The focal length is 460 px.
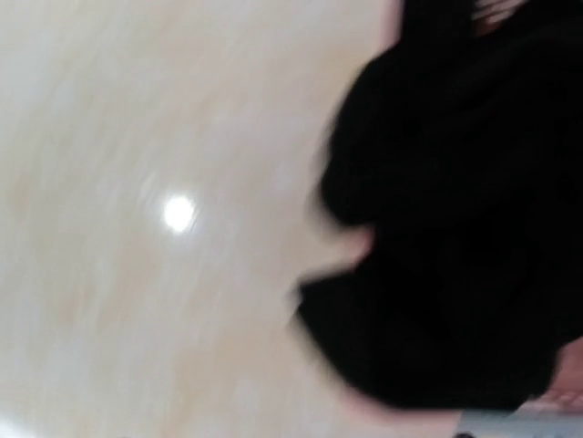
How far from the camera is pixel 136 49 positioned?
32.9 cm

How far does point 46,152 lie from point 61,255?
0.077m

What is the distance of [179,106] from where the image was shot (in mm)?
322

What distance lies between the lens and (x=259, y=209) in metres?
0.312

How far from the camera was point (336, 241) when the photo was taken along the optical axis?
309 mm

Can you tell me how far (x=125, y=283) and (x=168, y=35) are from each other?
0.608ft

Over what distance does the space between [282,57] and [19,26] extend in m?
0.219

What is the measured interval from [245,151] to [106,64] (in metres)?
0.129

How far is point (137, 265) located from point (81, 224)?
5.0 centimetres

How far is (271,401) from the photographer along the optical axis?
0.959 feet

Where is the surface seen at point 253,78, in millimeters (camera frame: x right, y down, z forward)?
(-24, -101, 326)

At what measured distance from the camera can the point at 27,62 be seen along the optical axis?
32.7 centimetres

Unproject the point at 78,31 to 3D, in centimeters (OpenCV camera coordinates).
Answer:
(-16.3, -14.7, 33.1)

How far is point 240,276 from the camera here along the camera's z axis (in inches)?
11.99

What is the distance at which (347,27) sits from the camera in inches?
13.16

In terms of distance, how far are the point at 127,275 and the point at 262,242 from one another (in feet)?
0.311

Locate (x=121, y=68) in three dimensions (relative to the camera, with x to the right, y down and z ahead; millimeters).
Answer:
(-123, -112, 327)

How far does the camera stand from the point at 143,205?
311 millimetres
